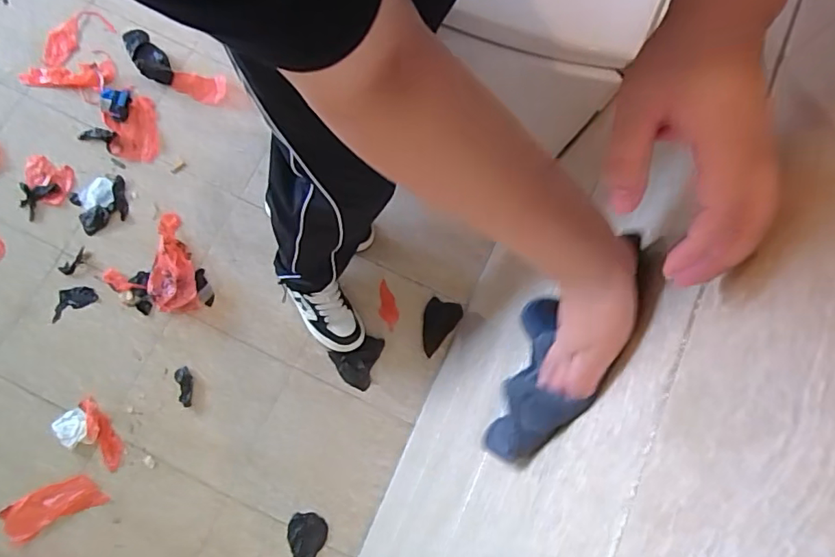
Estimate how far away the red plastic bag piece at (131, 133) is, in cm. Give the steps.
Endpoints: (138, 94), (138, 162)
Actual size ≈ 16.7 cm
Size in pixels = 162 − 94 = 68 px
Focal length ≈ 530 px
Depth = focal length × actual size ÷ size in pixels = 530 × 16.7 ÷ 68 = 130.2 cm
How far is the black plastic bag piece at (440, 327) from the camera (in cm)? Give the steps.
Endpoints: (460, 304), (425, 356)
Actual size ≈ 14.0 cm
Size in pixels = √((460 − 425)² + (356 − 304)²) = 63 px
Depth = focal length × actual size ÷ size in pixels = 530 × 14.0 ÷ 63 = 117.8 cm
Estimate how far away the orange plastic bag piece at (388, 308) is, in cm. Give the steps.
Endpoints: (380, 281), (393, 328)
Actual size ≈ 11.1 cm
Size in pixels = √((393 − 380)² + (328 − 281)²) = 49 px
Depth = focal length × actual size ÷ size in pixels = 530 × 11.1 ÷ 49 = 120.1 cm
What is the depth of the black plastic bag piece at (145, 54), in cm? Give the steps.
Endpoints: (123, 34), (171, 85)
Actual size ≈ 18.1 cm
Size in pixels = √((171 − 123)² + (85 − 34)²) = 70 px
Depth = focal length × actual size ÷ size in pixels = 530 × 18.1 ÷ 70 = 137.0 cm
